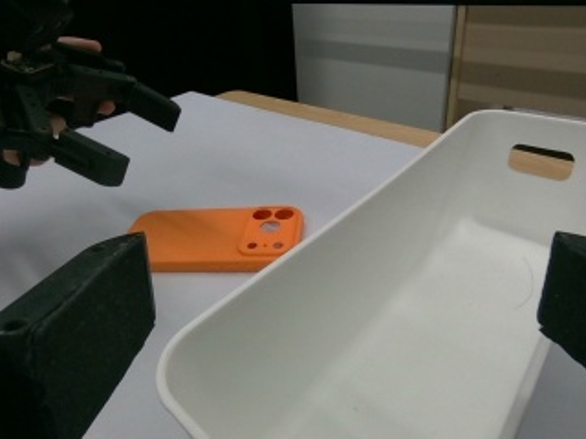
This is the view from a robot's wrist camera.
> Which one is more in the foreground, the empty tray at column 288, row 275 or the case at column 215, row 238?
empty tray
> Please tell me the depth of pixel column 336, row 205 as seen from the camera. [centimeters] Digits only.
36.8
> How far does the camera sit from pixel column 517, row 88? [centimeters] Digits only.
128.2
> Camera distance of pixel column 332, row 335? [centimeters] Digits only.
21.2
